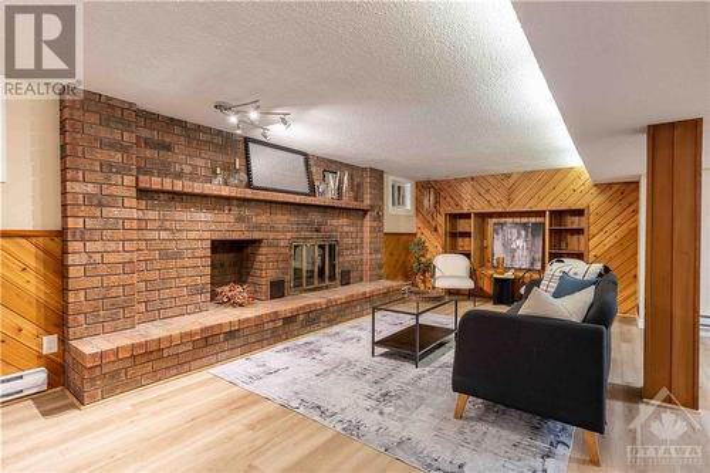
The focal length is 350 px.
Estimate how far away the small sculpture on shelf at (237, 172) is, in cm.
391.2
